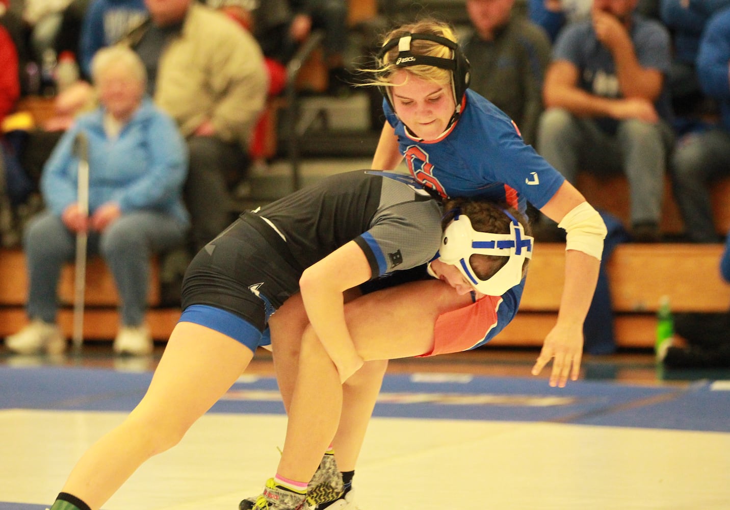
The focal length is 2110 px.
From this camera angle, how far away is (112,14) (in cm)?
1589

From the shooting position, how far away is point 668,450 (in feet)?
22.9

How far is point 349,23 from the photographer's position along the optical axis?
56.7 feet

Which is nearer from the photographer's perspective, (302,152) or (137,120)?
(137,120)

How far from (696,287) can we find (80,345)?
4095 millimetres

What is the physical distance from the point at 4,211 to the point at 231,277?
975cm

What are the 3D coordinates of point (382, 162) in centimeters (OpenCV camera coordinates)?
(5, -26, 603)

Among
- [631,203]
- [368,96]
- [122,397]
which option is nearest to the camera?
[122,397]

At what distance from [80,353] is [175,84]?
2.09 m

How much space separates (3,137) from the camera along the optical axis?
49.5 feet

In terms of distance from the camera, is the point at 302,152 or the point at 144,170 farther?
the point at 302,152

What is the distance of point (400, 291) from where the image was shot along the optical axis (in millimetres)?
5305

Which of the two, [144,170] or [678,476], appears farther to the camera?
[144,170]

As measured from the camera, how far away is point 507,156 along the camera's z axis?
507 cm

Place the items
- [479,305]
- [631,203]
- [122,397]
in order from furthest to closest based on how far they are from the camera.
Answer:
1. [631,203]
2. [122,397]
3. [479,305]

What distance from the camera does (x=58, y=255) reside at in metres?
13.4

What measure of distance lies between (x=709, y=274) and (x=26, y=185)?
5083 mm

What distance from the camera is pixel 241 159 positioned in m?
14.6

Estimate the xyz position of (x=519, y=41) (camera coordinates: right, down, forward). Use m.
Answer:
(0.97, -1.35, 13.30)

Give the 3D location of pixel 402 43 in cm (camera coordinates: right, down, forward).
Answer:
(9, -53, 526)

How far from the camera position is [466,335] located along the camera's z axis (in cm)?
536

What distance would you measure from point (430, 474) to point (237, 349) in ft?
5.11

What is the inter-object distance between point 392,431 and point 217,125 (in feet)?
20.9
